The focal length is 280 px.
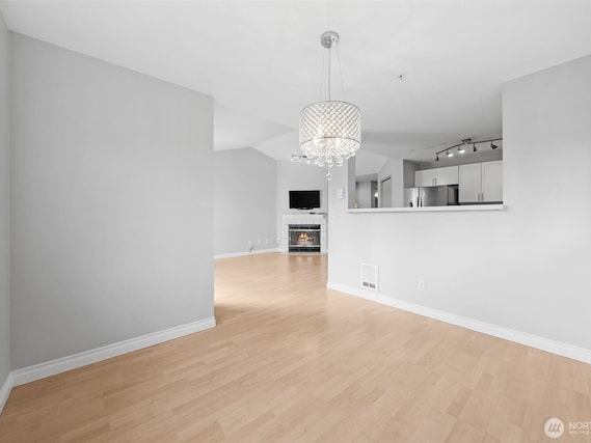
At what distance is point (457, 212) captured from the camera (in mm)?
2858

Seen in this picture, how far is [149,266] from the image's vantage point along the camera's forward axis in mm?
2553

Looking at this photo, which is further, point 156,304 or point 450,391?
point 156,304

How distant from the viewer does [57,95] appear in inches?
83.9

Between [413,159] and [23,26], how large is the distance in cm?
623

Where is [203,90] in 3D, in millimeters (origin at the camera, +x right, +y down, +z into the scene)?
(-911, -1303, 2806)

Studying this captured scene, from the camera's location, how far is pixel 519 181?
7.87ft

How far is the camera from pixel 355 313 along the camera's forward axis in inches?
127

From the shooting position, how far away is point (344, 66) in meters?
2.29

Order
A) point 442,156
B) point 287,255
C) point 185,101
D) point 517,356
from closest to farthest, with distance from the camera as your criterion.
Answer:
point 517,356 → point 185,101 → point 442,156 → point 287,255

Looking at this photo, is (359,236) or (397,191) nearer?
(359,236)

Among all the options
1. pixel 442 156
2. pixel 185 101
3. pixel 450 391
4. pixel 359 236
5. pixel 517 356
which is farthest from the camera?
pixel 442 156

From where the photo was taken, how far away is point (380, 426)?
149cm

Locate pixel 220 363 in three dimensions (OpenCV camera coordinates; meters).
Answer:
(-0.58, 1.11, 2.20)

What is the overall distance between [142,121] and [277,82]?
1258 millimetres

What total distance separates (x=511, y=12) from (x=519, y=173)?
1337mm

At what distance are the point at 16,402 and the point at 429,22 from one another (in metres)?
3.53

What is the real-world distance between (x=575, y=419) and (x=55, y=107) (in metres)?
3.93

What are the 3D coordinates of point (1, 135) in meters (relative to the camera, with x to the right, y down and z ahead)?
(-1.83, -0.54, 1.82)

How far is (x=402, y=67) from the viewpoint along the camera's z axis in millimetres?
2297

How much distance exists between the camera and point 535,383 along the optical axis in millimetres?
1830

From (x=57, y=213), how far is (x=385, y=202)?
299 inches

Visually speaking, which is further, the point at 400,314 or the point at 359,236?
the point at 359,236
